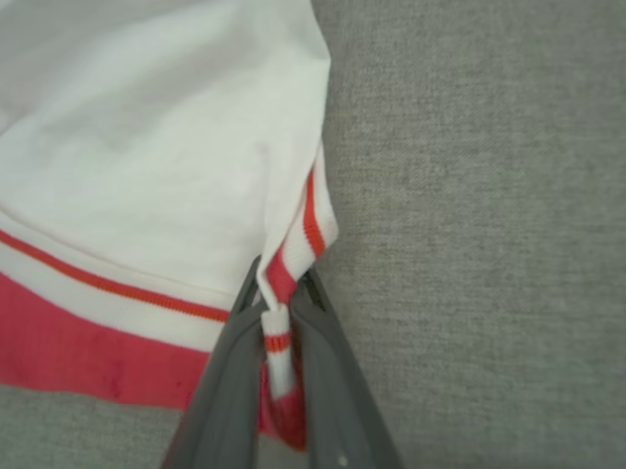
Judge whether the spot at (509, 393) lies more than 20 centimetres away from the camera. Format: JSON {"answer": false}
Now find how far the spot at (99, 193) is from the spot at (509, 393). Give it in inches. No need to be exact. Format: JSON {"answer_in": 5}
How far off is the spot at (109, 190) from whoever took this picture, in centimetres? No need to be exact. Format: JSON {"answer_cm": 10}
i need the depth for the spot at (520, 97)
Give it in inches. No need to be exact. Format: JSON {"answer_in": 4}
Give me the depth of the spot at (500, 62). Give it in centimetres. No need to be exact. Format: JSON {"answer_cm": 11}
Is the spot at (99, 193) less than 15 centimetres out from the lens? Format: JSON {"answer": true}
